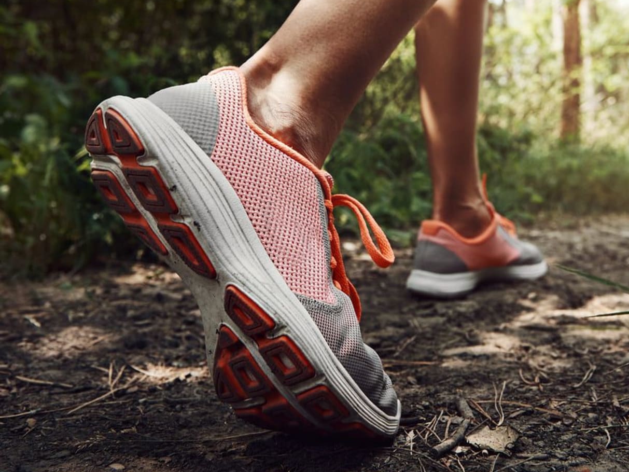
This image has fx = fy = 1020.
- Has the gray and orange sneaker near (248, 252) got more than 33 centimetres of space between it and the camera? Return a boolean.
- true
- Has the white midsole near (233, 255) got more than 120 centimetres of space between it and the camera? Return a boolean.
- false
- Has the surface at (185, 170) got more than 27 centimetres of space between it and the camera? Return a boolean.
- true
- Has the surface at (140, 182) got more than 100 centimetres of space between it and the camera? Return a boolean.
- false
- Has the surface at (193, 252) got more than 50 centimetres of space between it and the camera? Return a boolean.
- true
